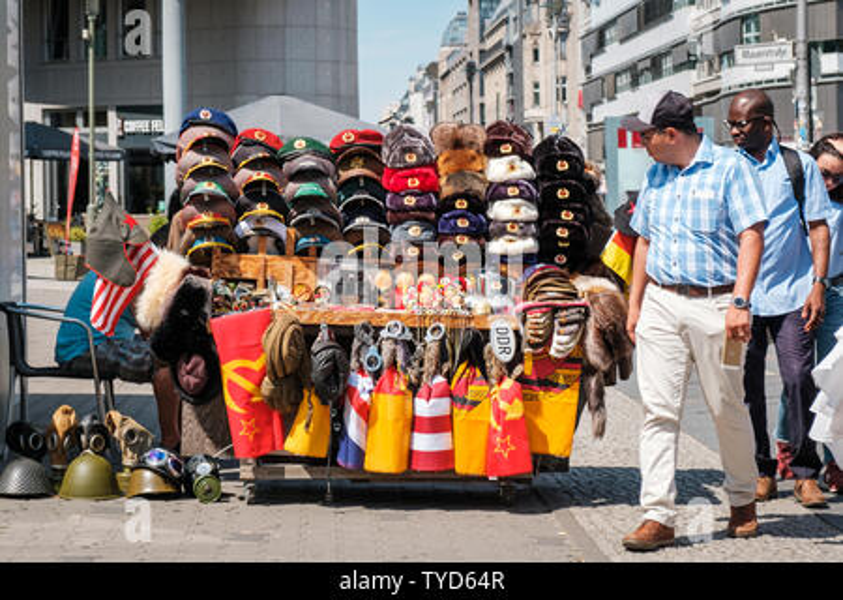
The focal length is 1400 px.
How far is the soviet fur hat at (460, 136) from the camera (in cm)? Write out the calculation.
Endpoints: (430, 139), (485, 133)
True size ≈ 32.4 cm
Apparent size = √((485 − 430)² + (139 − 133)²) = 55 px
Depth = focal length × true size / apparent size = 1400 × 32.4 / 55 = 824.7 cm
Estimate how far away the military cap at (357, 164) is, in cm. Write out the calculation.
Endpoints: (336, 164), (383, 164)
True size ≈ 28.4 cm
Apparent size = 383 − 336 = 47 px
Depth = focal length × true size / apparent size = 1400 × 28.4 / 47 = 846.0 cm
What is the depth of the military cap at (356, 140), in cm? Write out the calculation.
Endpoints: (329, 142), (383, 139)
True size ≈ 33.0 cm
Apparent size = √((383 − 329)² + (142 − 139)²) = 54 px
Depth = focal length × true size / apparent size = 1400 × 33.0 / 54 = 855.6 cm
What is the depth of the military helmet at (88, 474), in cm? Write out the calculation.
Endpoints: (58, 493), (118, 493)
True size ≈ 32.5 cm
Apparent size = 118 − 58 = 60 px
Depth = focal length × true size / apparent size = 1400 × 32.5 / 60 = 758.3 cm
